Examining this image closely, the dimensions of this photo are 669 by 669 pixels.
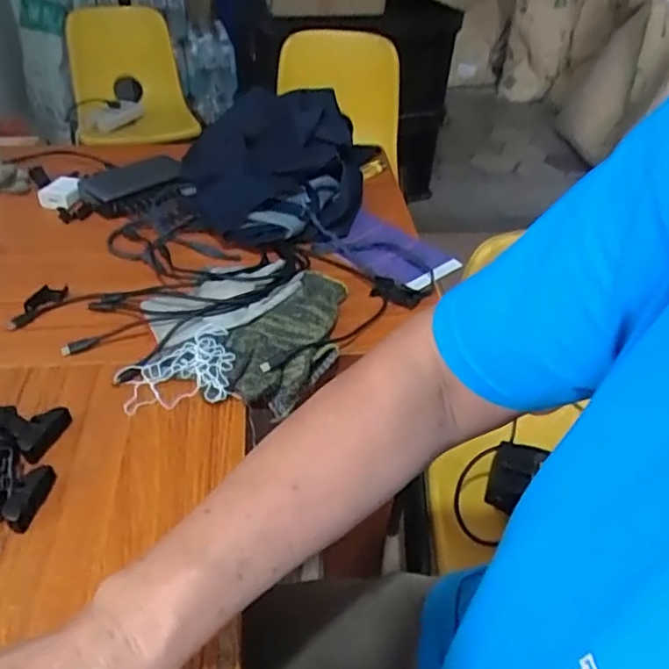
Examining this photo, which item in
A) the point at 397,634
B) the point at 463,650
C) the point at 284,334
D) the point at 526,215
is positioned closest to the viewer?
the point at 463,650

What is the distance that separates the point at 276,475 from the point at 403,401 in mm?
83

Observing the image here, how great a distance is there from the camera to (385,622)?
0.480m

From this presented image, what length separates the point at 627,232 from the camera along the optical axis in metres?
0.266

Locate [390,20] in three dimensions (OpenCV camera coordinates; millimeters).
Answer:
(172, -970, 1935)

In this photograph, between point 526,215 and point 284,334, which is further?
point 526,215

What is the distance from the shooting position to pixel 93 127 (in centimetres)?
187.4

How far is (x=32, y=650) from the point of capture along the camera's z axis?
0.271 m

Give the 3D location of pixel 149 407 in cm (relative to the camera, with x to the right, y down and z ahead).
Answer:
(-15.1, 6.0, 51.2)

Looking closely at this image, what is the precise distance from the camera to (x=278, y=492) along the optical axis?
322mm

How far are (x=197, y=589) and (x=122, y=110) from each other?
213.7 cm

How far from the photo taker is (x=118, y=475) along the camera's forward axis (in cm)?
45.6

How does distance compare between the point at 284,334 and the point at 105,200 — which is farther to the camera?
the point at 105,200

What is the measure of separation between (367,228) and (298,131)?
206mm

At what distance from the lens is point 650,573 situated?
228 millimetres

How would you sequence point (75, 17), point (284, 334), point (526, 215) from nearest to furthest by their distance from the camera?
1. point (284, 334)
2. point (75, 17)
3. point (526, 215)

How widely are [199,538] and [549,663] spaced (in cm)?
16.5

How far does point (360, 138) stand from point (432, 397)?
5.353 ft

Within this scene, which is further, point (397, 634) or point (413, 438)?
point (397, 634)

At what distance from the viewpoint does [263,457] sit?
340 millimetres

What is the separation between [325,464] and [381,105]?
172.8 centimetres

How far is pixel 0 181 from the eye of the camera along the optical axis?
801 millimetres

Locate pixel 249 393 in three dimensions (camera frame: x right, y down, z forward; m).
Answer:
(-0.070, 0.049, 0.516)
